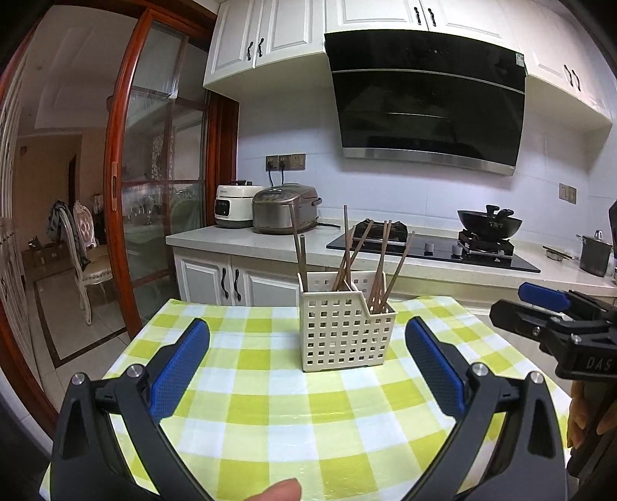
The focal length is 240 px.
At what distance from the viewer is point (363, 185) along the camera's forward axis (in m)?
1.201

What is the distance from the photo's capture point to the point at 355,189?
1.220 meters

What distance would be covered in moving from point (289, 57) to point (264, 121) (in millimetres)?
545

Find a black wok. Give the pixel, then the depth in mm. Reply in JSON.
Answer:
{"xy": [490, 223], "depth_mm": 668}

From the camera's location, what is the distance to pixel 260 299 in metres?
0.890

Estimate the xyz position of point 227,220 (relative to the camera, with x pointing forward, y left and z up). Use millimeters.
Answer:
(1158, 407, 168)

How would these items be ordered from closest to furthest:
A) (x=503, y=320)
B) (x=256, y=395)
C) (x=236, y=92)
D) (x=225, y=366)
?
1. (x=503, y=320)
2. (x=256, y=395)
3. (x=225, y=366)
4. (x=236, y=92)

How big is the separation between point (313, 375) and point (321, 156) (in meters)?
1.160

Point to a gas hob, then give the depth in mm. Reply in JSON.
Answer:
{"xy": [431, 246], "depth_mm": 699}

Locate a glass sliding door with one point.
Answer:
(154, 200)

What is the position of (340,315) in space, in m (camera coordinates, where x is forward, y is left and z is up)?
(0.327, -0.047, -0.087)

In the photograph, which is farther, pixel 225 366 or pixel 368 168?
pixel 368 168

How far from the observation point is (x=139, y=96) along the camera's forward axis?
2.522 feet

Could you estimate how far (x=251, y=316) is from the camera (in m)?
0.525

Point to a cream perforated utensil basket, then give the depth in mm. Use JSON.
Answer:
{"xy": [343, 331], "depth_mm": 336}

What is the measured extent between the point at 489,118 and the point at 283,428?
4.116ft

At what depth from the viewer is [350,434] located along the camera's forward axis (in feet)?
0.762

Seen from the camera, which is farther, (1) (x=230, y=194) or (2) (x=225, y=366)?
(1) (x=230, y=194)

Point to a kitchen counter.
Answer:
[246,239]

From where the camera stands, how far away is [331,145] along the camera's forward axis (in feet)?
3.963

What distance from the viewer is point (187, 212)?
52.26 inches

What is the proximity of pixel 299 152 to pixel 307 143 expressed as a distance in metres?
0.068
